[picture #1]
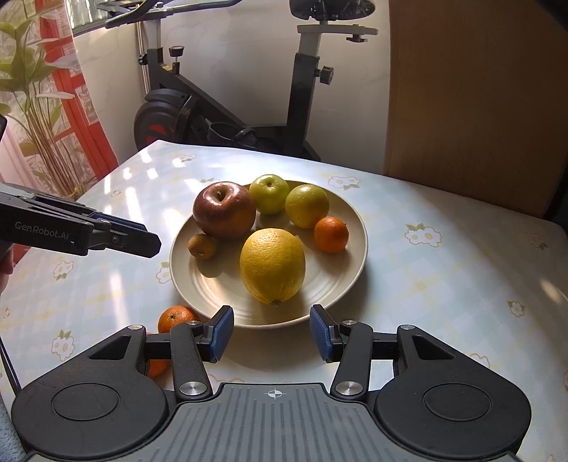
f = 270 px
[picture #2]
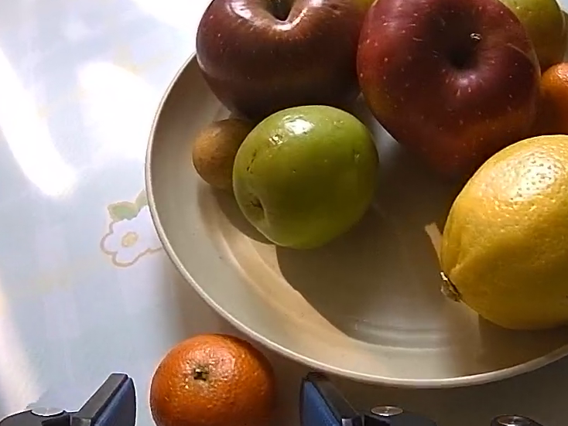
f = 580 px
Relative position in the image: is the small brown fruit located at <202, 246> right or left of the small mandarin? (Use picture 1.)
Left.
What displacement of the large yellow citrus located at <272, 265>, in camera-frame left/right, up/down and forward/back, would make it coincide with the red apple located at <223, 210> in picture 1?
Left 4.8cm; up 5.0cm; forward 5.5cm.
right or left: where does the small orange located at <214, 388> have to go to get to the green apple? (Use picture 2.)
Right.
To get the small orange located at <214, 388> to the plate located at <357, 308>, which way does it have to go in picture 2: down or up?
Up.
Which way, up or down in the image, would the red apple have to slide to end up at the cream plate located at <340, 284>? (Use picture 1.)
Down.
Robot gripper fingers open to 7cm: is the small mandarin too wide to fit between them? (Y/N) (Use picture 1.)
N.
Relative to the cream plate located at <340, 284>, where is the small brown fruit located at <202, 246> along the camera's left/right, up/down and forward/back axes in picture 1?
Left 13.0cm; up 3.4cm; forward 3.9cm.
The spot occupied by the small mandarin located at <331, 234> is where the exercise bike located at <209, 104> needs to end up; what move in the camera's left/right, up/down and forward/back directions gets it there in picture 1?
Right 27.0cm; down 48.4cm; back 55.9cm.
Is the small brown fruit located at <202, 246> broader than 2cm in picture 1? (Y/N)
Y.
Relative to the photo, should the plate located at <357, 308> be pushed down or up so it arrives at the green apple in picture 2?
Up.
